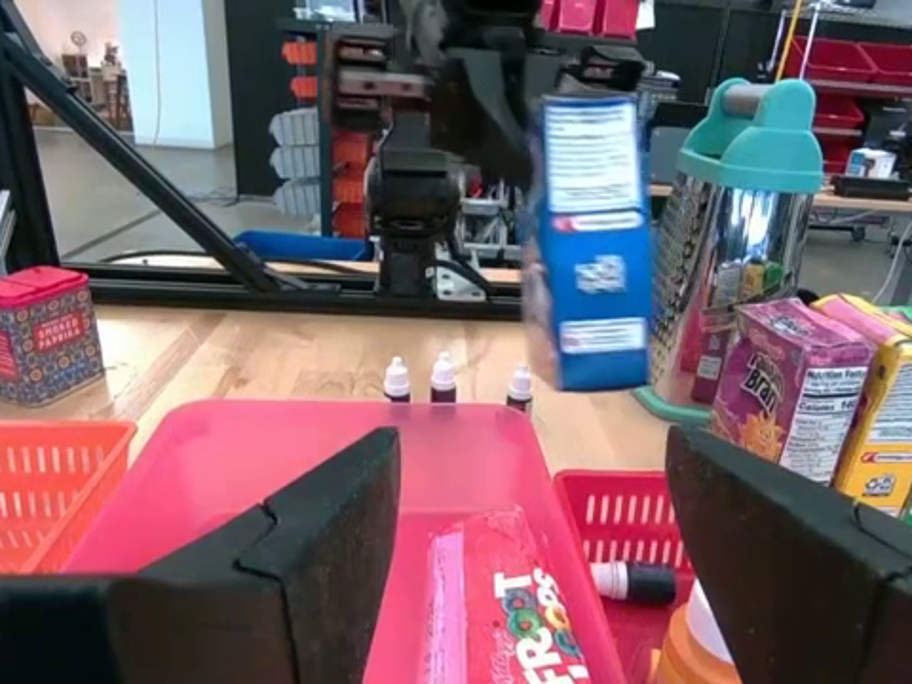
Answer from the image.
1. how far left or right do the fingers have to go to be in line with the red box at (33, 306)
Give it in centimetres.
left 30.7 cm
2. Before grasping the white cap at (441, 371), should you move the gripper right?
nope
3. Ignoring left-right and up-down, how far ahead of the fingers along the tool axis is the white cap at (441, 371) in centimetres?
30.6 cm
4. Before grasping the blue box at (589, 310), should you move the gripper right?
yep
5. I want to know how far the red pack at (500, 637) is from the camera. Give it in centimetres.
12.4 cm
